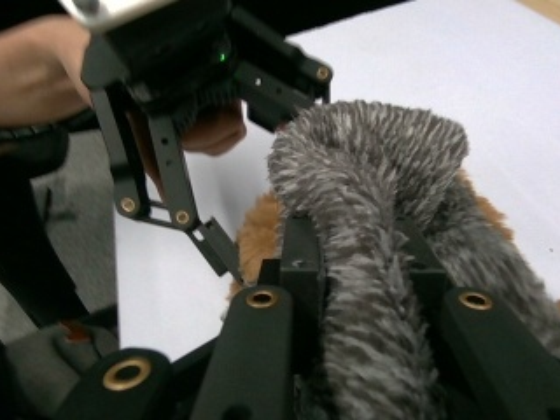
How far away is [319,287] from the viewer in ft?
0.239

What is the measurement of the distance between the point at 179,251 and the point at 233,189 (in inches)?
2.68

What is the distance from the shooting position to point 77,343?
1.214 ft

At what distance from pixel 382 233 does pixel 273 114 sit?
0.377 feet

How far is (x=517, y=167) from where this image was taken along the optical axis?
11.45 inches

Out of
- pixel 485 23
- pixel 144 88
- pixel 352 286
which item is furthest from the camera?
pixel 485 23

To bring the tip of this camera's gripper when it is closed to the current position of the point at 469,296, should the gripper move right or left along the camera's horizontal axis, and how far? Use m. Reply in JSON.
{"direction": "right", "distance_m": 0.019}

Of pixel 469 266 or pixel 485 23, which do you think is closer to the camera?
pixel 469 266

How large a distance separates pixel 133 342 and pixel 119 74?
17.1cm

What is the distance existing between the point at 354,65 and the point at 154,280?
0.991 feet

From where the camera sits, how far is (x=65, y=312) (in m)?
0.511

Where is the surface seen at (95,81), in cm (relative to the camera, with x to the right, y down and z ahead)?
(-7.7, -5.4, 16.5)

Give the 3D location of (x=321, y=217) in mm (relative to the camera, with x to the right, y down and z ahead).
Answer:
(9, 2, 85)

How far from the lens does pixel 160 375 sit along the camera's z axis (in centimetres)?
5.7

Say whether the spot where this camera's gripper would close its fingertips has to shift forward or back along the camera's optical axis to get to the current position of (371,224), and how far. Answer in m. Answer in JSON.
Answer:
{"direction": "back", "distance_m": 0.032}

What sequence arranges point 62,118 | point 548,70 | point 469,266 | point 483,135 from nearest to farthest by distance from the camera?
point 469,266 → point 62,118 → point 483,135 → point 548,70

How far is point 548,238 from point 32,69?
1.161ft

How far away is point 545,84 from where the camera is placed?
1.141 ft

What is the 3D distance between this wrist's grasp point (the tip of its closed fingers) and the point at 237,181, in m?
0.227

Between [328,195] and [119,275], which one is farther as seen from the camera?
[119,275]

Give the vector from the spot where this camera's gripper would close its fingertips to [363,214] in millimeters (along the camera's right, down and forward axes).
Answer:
(1, -6, -31)

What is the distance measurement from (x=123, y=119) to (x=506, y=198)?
0.261 metres

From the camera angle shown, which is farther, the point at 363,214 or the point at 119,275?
the point at 119,275

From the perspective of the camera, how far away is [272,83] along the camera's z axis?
17.6 centimetres

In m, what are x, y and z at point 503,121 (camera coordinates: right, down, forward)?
(0.200, -0.079, 0.325)

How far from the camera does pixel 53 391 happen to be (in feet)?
1.074

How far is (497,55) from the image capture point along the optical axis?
1.278 ft
